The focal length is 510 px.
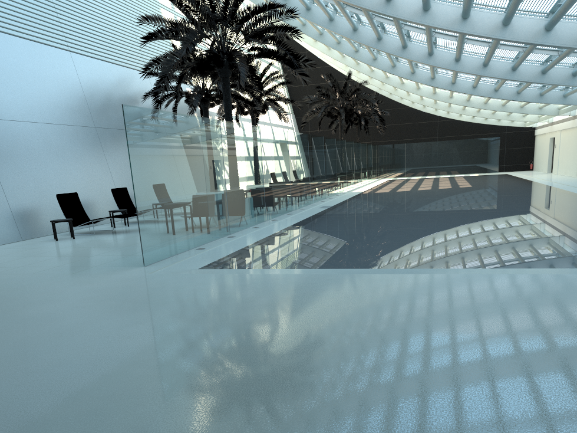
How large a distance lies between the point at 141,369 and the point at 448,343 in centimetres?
262

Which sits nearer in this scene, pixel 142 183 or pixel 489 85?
pixel 142 183

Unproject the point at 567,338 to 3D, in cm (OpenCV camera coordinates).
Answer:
(238, 103, 427)

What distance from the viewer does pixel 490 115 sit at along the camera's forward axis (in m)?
36.1

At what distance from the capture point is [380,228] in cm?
1264

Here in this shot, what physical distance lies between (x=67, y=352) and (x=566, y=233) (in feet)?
30.7

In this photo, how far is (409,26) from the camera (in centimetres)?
1681

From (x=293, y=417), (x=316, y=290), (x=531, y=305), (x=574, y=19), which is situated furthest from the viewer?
(x=574, y=19)

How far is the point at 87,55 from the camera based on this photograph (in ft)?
64.3

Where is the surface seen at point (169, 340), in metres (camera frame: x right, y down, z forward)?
(-1.15, 1.18, 4.83)

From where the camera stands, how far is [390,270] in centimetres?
761

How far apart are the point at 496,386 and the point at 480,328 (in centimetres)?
128

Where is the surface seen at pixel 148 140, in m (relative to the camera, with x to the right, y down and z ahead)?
(-2.45, -1.29, 9.33)

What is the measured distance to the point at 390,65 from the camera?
25.8 m

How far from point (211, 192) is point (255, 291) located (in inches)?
216

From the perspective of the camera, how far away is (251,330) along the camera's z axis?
5.00 m

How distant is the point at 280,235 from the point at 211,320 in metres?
7.05

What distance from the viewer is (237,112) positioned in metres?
28.0

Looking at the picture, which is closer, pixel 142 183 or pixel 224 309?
pixel 224 309

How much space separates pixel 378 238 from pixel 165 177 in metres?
4.51

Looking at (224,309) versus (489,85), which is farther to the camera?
(489,85)

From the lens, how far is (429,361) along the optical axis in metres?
3.92

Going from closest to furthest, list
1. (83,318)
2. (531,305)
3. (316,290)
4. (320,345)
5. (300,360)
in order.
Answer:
(300,360) → (320,345) → (531,305) → (83,318) → (316,290)
